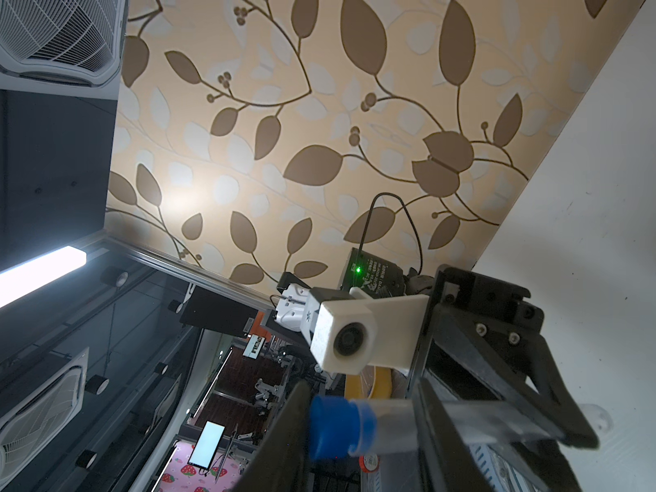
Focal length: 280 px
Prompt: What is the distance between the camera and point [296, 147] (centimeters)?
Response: From the lens, point [296, 147] is about 68.6 cm away.

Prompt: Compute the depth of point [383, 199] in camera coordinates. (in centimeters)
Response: From the viewpoint of this photo, point [383, 199] is 71.2 cm away.

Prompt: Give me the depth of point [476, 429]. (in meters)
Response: The distance between the lens and point [476, 429] is 0.109 m.

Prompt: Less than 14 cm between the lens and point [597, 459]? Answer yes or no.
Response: No

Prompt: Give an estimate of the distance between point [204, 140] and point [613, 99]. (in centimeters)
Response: The Euclidean distance from point [204, 140] to point [613, 99] measures 84.6 cm.

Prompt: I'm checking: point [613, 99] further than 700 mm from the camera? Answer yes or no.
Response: No

